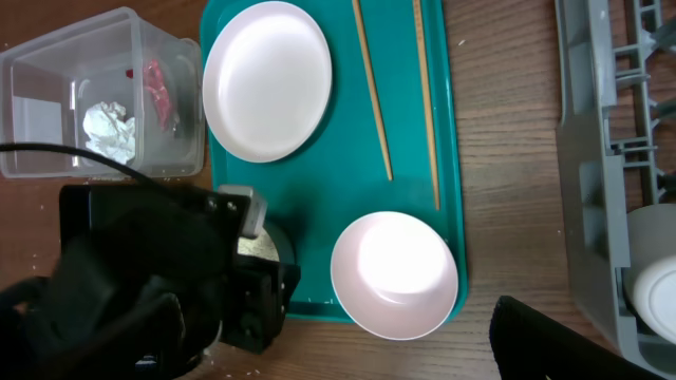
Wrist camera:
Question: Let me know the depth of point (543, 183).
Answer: 302 mm

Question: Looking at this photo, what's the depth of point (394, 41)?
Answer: 350 mm

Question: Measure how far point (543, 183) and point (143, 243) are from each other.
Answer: 311 mm

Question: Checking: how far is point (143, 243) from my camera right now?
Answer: 166 mm

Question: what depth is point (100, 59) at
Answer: 516 mm

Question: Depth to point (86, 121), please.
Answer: 498 mm

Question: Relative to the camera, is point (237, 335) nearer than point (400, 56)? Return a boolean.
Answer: True

